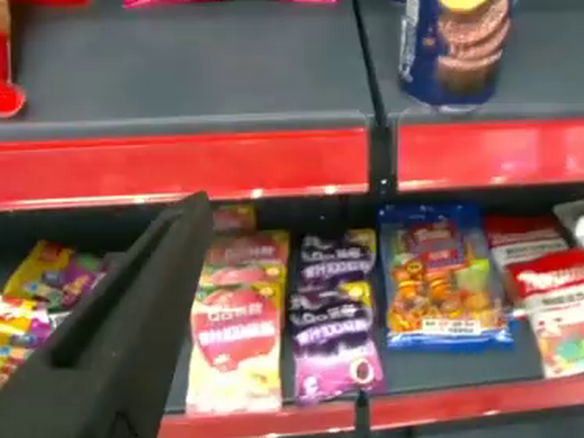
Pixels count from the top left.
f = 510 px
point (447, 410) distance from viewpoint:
61 centimetres
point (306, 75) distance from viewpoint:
35 centimetres
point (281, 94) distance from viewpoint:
34 centimetres
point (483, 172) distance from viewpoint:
32 centimetres
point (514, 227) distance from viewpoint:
73 centimetres
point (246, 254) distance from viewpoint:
73 centimetres
